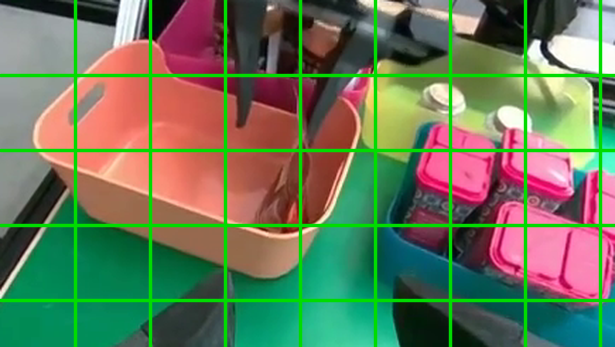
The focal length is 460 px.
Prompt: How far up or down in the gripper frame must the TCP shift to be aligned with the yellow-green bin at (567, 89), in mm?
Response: up: 14

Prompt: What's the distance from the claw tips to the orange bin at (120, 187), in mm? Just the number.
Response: 209

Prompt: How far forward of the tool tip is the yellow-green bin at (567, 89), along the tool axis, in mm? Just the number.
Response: 340

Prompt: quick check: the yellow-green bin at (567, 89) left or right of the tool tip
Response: right

